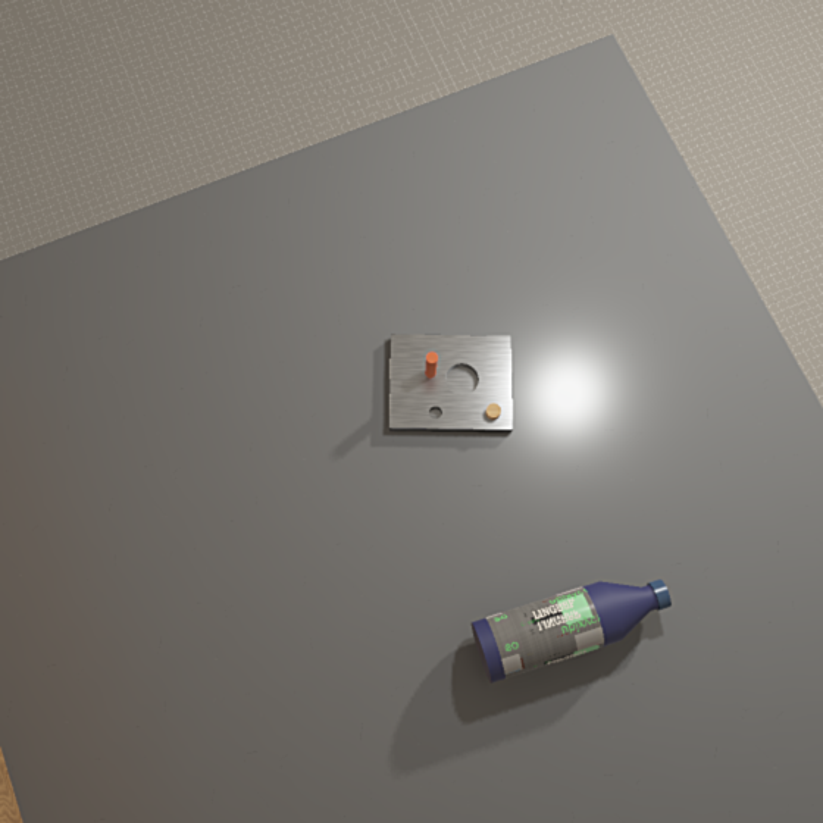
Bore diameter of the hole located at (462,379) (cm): 4
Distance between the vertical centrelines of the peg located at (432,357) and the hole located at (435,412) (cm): 5
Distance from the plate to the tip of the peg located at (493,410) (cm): 1
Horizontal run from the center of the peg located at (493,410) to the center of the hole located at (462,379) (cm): 5
